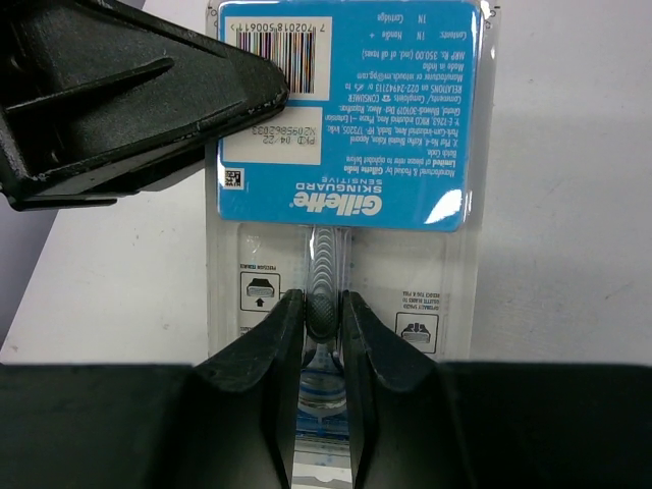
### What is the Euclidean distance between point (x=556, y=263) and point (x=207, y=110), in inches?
12.6 inches

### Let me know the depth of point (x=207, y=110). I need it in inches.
4.7 inches

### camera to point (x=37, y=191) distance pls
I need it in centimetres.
11.7 centimetres

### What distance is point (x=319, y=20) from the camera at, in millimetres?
121 millimetres

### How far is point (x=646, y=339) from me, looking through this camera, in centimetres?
29.6 centimetres

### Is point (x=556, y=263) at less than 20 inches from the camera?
Yes

